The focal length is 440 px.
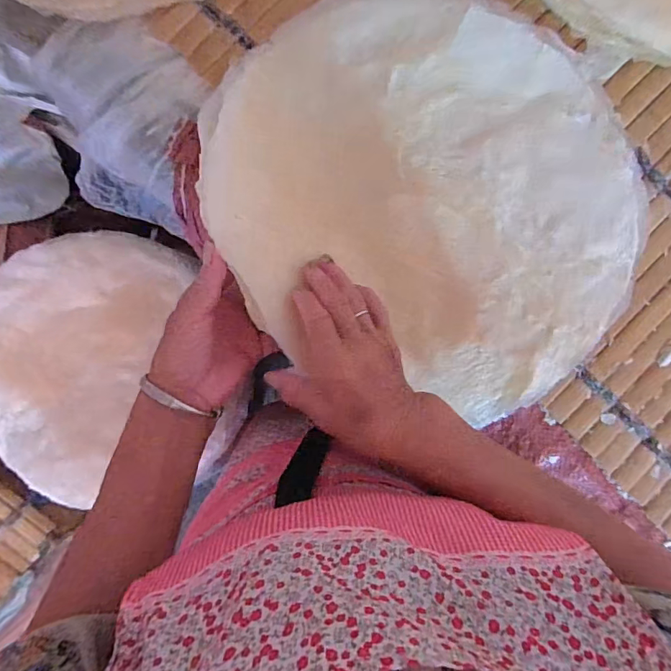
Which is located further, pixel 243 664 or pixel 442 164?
pixel 442 164

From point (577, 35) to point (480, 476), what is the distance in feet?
1.32

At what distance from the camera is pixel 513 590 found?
21.4 centimetres

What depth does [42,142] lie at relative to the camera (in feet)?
2.42

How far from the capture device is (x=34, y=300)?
634 mm

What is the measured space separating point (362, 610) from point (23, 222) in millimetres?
890

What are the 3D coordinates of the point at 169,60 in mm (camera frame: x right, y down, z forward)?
(-148, -251, 403)

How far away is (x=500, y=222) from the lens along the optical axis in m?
0.39

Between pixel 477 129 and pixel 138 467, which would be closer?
pixel 138 467

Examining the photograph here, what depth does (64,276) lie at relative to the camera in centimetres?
62.7

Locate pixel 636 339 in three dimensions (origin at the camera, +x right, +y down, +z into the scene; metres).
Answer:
(0.281, 0.003, 0.391)

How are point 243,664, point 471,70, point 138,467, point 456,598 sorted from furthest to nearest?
point 471,70 → point 138,467 → point 456,598 → point 243,664

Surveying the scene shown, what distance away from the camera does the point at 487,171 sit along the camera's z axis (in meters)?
0.39

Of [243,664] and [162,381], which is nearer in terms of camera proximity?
[243,664]

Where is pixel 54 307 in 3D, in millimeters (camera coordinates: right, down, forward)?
(-387, -41, 639)

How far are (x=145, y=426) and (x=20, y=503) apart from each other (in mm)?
570

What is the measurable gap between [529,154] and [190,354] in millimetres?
337

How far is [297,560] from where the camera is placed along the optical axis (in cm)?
21.3

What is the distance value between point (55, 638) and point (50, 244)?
0.52m

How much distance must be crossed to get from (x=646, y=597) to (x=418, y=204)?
0.31 metres

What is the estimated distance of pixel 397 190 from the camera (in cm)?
38.2

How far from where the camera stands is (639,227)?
0.38 metres

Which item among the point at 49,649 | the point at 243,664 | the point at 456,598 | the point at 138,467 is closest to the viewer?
the point at 243,664
